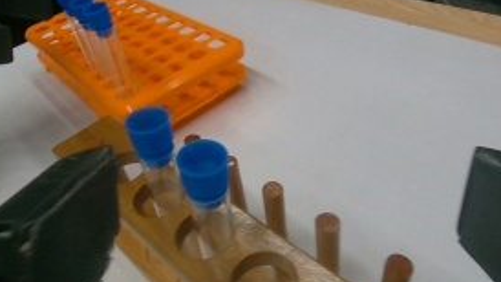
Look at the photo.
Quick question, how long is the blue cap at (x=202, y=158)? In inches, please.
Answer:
0.8 in.
